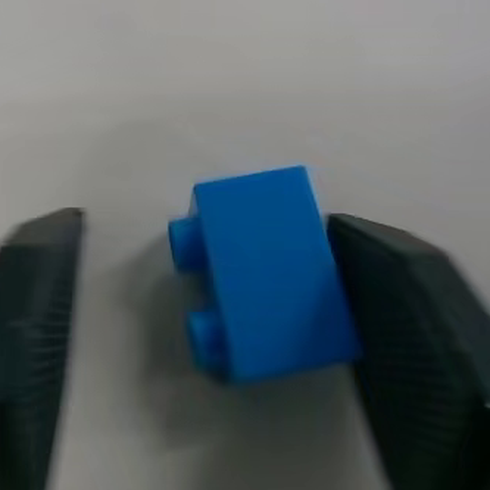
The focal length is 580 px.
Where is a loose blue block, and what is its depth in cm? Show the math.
Location: (265, 271)
Edge pixels: (239, 177), (281, 376)
Apparent span = √((281 - 239)² + (376 - 177)²) = 203 px
True span ≈ 3.1 cm
Depth = focal length × true span / apparent span = 580 × 3.1 / 203 = 8.9 cm
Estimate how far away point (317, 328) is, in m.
0.084
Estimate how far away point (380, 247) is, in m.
0.081
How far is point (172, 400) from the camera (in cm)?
9.6
